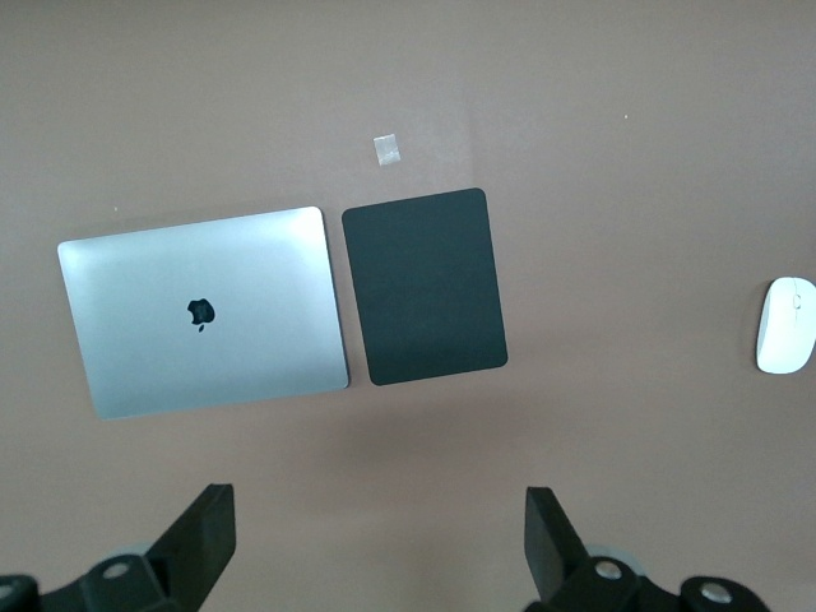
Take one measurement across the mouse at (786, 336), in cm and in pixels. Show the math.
Real size ≈ 11.2 cm
Opposite edges: (786, 277), (786, 372)
Size in pixels = 372 − 277 = 95 px
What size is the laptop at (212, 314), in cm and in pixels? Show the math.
Real size ≈ 30.5 cm
Opposite edges: (77, 333), (334, 297)
Size in pixels = √((334 − 77)² + (333 − 297)²) = 260 px
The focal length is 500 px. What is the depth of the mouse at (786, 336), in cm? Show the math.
Depth = focal length × real size / size in pixels = 500 × 11.2 / 95 = 58.9 cm
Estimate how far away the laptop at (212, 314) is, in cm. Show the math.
Depth = focal length × real size / size in pixels = 500 × 30.5 / 260 = 58.7 cm
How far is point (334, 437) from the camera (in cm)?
59.9
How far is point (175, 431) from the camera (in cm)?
59.8
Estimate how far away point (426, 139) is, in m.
0.55
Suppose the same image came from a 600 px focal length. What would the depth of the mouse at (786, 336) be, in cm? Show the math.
Depth = focal length × real size / size in pixels = 600 × 11.2 / 95 = 70.7 cm
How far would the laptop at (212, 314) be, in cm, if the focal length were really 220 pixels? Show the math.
Depth = focal length × real size / size in pixels = 220 × 30.5 / 260 = 25.8 cm
